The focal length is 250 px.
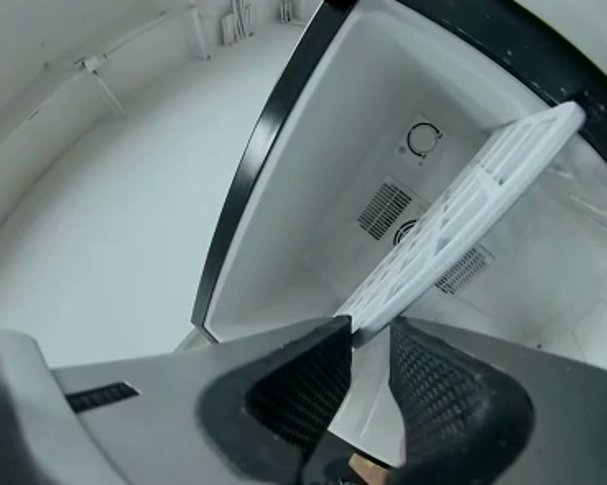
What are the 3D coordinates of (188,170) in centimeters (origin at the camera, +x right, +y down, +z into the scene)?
(-69.7, -40.1, 144.9)

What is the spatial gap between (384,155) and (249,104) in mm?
1567

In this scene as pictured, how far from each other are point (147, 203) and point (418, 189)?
5.049ft

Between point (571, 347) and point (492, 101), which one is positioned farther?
point (571, 347)

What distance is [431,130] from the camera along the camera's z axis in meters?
0.266

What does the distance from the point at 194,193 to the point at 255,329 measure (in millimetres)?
1255

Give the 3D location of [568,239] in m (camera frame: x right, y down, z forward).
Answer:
(0.351, 0.014, 0.218)

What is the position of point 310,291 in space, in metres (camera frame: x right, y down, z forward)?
(0.010, 0.084, 0.434)

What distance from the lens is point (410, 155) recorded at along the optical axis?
29.6cm

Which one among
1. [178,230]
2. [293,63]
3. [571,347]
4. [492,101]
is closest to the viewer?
[492,101]

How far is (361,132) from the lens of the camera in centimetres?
23.7

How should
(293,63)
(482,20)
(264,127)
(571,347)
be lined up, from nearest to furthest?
(482,20), (293,63), (264,127), (571,347)

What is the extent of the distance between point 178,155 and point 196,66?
87.2cm

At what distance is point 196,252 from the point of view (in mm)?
1325

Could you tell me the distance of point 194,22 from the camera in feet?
4.545

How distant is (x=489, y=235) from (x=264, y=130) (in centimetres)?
31.6

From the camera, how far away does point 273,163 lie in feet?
0.550

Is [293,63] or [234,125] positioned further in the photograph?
[234,125]

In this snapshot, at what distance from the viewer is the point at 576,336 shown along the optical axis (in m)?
0.206

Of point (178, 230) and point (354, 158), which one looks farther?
point (178, 230)

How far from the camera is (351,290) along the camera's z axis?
1.438ft

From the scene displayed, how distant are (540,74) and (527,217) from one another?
0.992ft

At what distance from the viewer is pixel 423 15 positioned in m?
0.082
